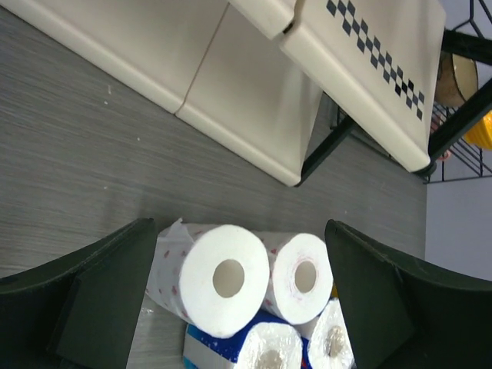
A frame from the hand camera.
fingers to the bare white paper towel roll @ [301, 277] how far
A: 122 centimeters B: 72 centimeters C: 42 centimeters D: 25 centimeters
Answer: D
